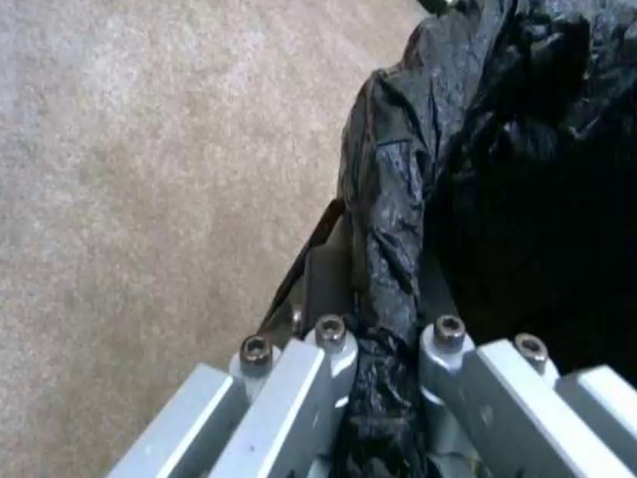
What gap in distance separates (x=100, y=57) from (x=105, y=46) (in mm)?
16

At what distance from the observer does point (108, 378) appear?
13.09 inches

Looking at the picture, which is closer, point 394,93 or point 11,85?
point 394,93

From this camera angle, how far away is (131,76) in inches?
18.01

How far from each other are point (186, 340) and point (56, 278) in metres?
0.119

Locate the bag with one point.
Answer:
(538, 157)

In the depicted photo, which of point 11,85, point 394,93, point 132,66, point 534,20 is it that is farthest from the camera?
point 132,66

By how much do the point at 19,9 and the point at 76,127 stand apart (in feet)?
0.393

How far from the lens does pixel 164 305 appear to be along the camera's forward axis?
38.0 centimetres

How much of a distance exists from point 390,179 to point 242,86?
19.21 inches

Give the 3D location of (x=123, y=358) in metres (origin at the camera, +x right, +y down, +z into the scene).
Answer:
(-0.176, 0.081, 0.344)

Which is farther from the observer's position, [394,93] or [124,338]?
[124,338]

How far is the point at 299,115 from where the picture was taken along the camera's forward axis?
601 mm

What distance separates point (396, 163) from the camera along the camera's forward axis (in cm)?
11.2

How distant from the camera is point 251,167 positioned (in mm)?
508

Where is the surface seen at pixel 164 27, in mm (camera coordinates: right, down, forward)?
(-207, -215, 514)

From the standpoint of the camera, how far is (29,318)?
318 millimetres

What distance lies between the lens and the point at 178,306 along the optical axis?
0.387 m
